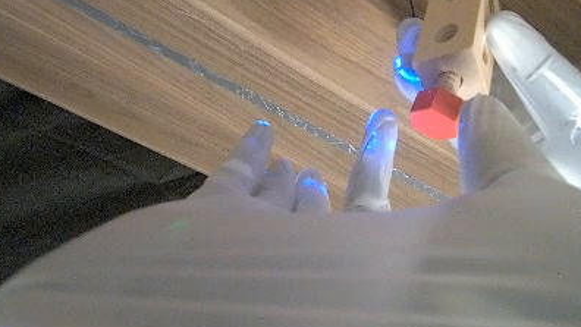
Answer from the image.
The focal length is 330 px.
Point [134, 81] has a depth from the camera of 480 mm.
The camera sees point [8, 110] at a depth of 593 mm.
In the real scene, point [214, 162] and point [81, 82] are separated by 208 mm, point to point.
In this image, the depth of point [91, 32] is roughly 433 mm.
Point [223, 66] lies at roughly 396 mm from the camera.
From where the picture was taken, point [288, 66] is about 360 mm away.
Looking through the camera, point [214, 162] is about 588 mm away.
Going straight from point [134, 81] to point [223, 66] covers 155 mm.
